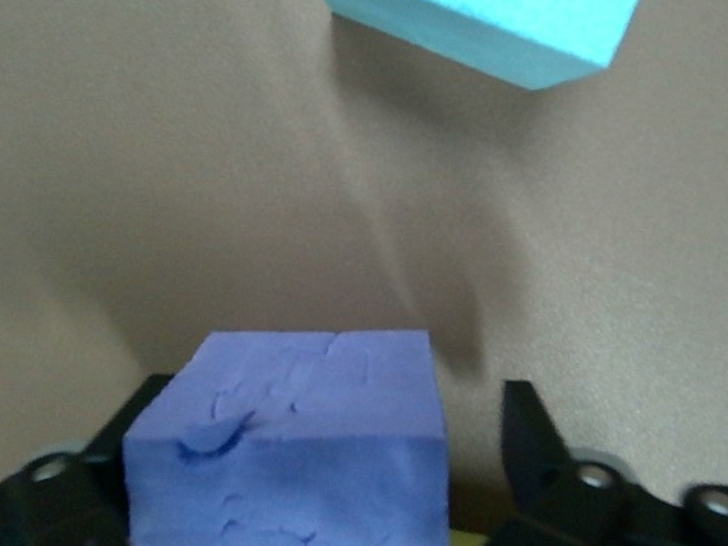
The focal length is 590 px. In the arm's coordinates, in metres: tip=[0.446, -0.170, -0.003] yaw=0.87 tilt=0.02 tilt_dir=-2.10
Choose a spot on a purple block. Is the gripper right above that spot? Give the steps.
Purple block: pixel (298, 428)
Spot straight below the gripper: (341, 413)
Offset right in the image ≈ -0.003 m
Offset up in the image ≈ 0.022 m, ignoring height (the point only appears below the landing spot because of the viewpoint)
Image right, in the arm's axes = (cos(yaw), sin(yaw)) = (cos(0.87), sin(0.87)) = (0.645, 0.764)
Image up, in the arm's axes = (-sin(yaw), cos(yaw)) = (-0.764, 0.645)
Move = offset right × image right + offset up × image up = -0.003 × (0.645, 0.764) + 0.022 × (-0.764, 0.645) = (-0.019, 0.012) m
Goal = tip + move = (0.446, -0.170) + (-0.019, 0.012) = (0.427, -0.158) m
Distance to move = √((-0.019)² + 0.012²) = 0.022 m
Lined up (within 0.02 m)? 0.022 ≥ 0.02, so no
